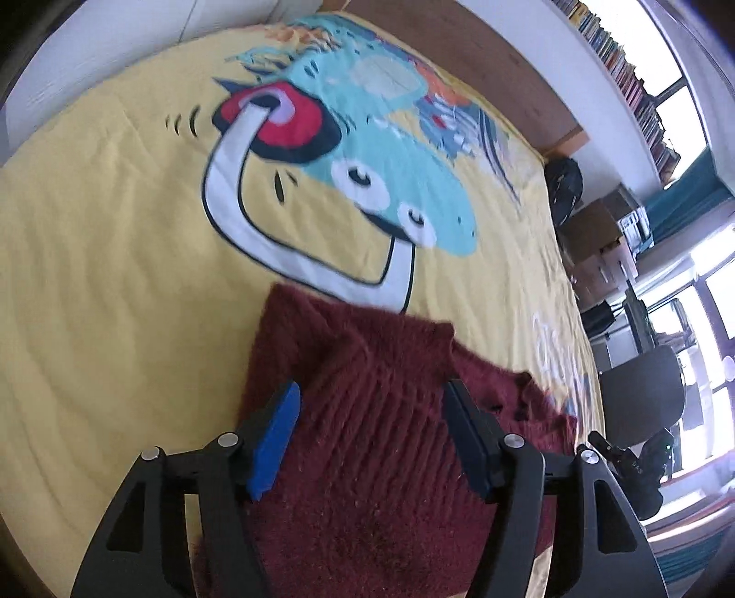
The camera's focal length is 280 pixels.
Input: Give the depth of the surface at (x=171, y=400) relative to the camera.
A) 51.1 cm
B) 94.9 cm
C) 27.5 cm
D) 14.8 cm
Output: D) 14.8 cm
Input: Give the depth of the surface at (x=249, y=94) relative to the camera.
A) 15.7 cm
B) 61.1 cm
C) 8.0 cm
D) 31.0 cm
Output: D) 31.0 cm
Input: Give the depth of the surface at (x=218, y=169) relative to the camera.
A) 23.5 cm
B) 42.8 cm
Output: A) 23.5 cm
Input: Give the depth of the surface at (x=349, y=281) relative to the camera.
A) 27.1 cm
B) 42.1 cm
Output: A) 27.1 cm
